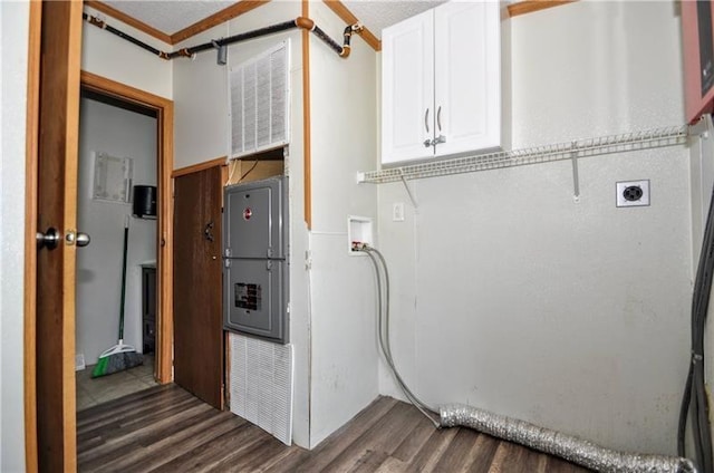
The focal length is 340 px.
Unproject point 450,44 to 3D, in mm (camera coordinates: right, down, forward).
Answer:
(518, -1070, 1878)

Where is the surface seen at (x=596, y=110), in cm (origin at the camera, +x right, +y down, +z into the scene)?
(126, -66, 178)

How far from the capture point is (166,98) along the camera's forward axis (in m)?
2.68

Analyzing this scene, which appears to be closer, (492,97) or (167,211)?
(492,97)

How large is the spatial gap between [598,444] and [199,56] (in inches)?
137

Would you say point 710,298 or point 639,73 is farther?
point 639,73

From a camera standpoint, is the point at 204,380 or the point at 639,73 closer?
the point at 639,73

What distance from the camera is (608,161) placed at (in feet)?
5.70

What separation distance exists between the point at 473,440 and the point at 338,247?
4.40ft

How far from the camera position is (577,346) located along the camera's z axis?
1.80 m

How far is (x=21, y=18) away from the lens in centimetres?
96

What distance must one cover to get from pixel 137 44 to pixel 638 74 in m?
3.14

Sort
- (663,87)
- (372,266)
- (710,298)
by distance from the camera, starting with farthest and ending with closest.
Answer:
(372,266) > (663,87) > (710,298)

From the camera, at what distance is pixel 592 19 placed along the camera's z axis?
5.85 ft

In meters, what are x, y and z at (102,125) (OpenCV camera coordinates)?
(-2.40, -1.04, 3.18)

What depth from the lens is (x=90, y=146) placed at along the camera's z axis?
309 cm

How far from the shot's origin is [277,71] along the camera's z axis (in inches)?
78.5

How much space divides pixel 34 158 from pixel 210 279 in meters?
1.48

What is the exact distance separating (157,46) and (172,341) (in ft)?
7.55

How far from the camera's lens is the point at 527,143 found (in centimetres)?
195

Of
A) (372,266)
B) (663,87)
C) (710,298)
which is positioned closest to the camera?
(710,298)

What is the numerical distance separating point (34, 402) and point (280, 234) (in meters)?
1.20

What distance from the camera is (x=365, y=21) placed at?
7.33 feet
